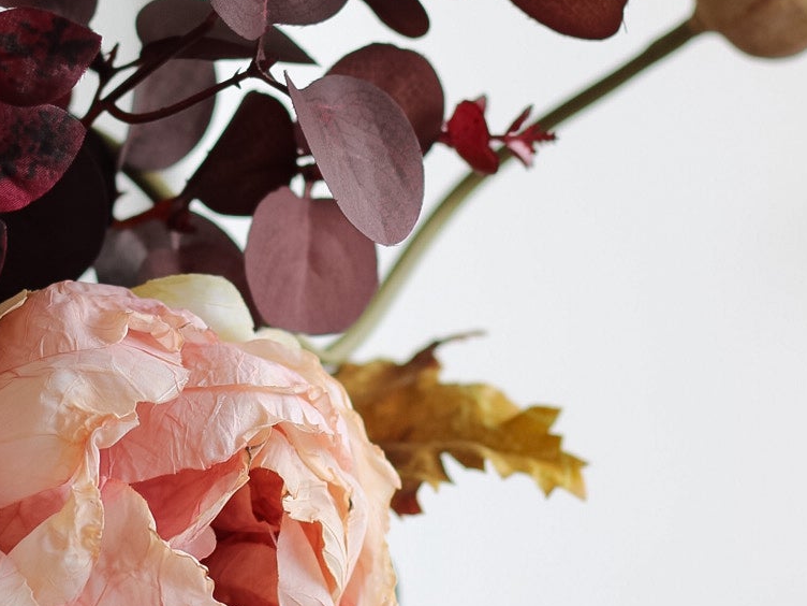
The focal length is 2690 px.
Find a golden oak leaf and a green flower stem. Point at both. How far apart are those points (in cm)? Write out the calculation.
Golden oak leaf: at (455, 429), depth ≈ 49.7 cm
Green flower stem: at (475, 179), depth ≈ 51.0 cm
Difference in the image plane ≈ 4.7 cm
Depth difference = 51.0 - 49.7 = 1.3 cm
Distance = √(difference in the image plane² + depth difference²) = √(4.7² + 1.3²) = 4.9 cm
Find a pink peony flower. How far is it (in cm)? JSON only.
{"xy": [119, 604], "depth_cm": 40.6}
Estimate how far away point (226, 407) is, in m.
0.412
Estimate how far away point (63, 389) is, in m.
0.401
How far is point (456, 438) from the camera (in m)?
0.496
